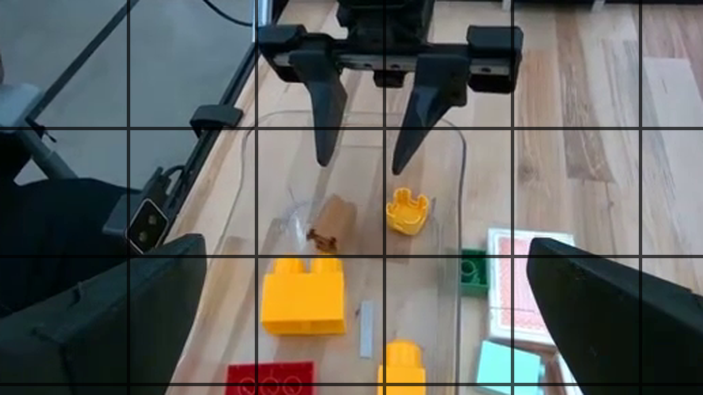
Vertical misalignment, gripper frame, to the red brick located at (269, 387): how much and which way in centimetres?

down by 19.0

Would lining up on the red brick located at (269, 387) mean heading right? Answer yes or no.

no

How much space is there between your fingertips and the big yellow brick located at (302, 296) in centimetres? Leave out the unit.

24.0

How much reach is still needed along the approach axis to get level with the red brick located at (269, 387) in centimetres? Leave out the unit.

14.2

